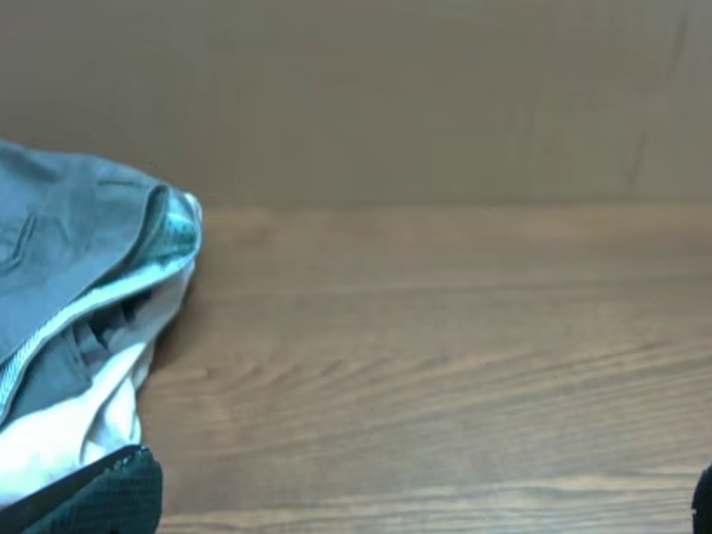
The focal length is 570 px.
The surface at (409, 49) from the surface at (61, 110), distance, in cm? 33.6 centimetres or so.
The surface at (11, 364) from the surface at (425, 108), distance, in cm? 42.0 centimetres or so.
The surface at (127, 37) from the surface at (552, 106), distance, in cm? 41.5 centimetres or so.
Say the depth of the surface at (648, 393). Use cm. I'd say 40.6 centimetres.
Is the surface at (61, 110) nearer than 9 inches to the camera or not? Nope
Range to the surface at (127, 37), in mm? It's about 536 millimetres away.
